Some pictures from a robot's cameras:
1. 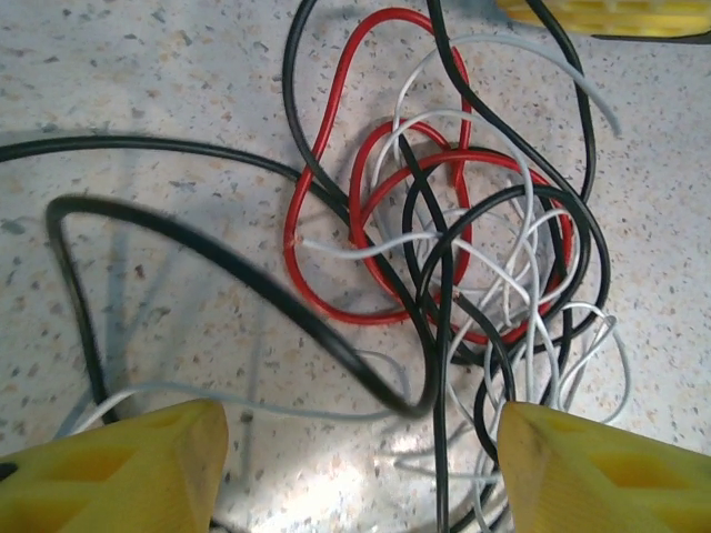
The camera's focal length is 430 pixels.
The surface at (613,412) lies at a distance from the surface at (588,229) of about 0.08 m.
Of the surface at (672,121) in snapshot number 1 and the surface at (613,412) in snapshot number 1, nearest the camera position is the surface at (613,412) in snapshot number 1.
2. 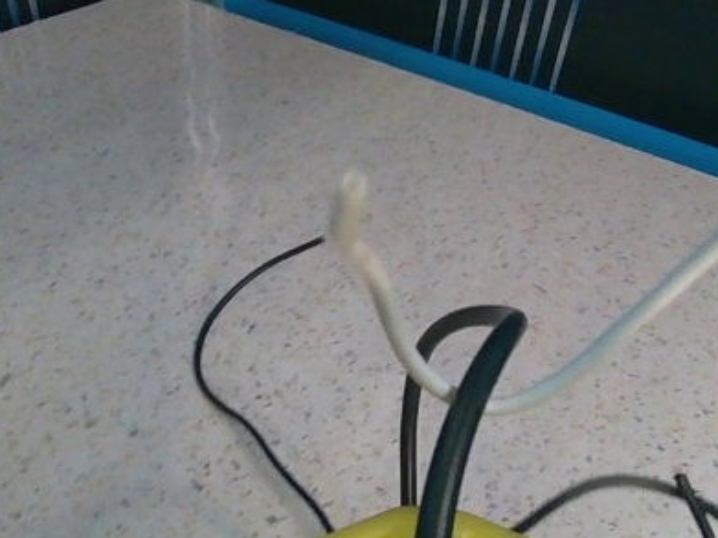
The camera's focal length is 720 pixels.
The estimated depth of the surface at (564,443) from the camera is 0.30 m.
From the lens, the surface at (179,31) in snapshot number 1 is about 0.12 m away.
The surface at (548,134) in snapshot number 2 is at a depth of 0.52 m.
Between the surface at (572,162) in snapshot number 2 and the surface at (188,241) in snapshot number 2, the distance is 0.27 m.
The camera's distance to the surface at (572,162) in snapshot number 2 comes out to 0.49 m.
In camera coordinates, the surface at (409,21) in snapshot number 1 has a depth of 0.16 m.
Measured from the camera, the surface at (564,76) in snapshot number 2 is 0.59 m away.
